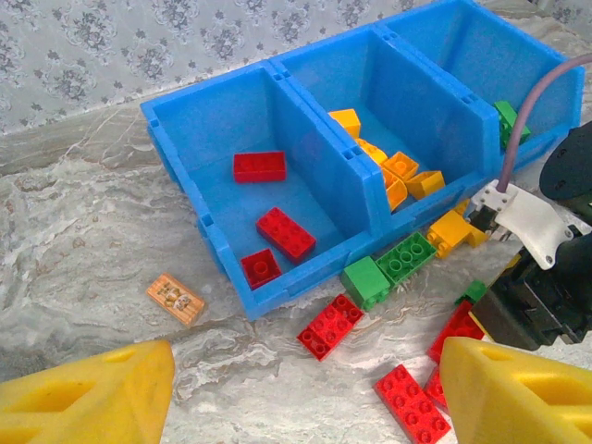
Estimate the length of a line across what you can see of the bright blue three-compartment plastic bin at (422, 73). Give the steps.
Actual size ≈ 25.1 cm
Endpoints: (327, 39), (423, 224)
Size in pixels = √((423 − 327)² + (224 − 39)²) = 208 px
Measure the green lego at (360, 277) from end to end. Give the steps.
Actual size ≈ 4.4 cm
Endpoints: (352, 264), (377, 302)
Size in pixels = √((377 − 352)² + (302 − 264)²) = 45 px
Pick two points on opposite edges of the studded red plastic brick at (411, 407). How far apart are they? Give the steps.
Actual size ≈ 3.3 cm
Endpoints: (397, 419), (426, 396)
Size in pixels = √((426 − 397)² + (419 − 396)²) = 37 px
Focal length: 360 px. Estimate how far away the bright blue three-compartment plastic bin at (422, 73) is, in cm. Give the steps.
Distance = focal length × actual size ÷ size in pixels = 360 × 25.1 ÷ 208 = 43.4 cm
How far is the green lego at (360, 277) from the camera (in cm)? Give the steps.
Distance = focal length × actual size ÷ size in pixels = 360 × 4.4 ÷ 45 = 35.2 cm
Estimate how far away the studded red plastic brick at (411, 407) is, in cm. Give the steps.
Distance = focal length × actual size ÷ size in pixels = 360 × 3.3 ÷ 37 = 32.1 cm
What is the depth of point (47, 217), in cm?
43.7
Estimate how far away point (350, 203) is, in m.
0.369
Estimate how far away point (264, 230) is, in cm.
40.3
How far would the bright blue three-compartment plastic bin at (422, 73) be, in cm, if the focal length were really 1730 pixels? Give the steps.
Distance = focal length × actual size ÷ size in pixels = 1730 × 25.1 ÷ 208 = 208.8 cm
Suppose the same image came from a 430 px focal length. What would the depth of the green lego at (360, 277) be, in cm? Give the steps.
Distance = focal length × actual size ÷ size in pixels = 430 × 4.4 ÷ 45 = 42.0 cm
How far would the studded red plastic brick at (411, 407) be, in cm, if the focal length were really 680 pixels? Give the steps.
Distance = focal length × actual size ÷ size in pixels = 680 × 3.3 ÷ 37 = 60.6 cm
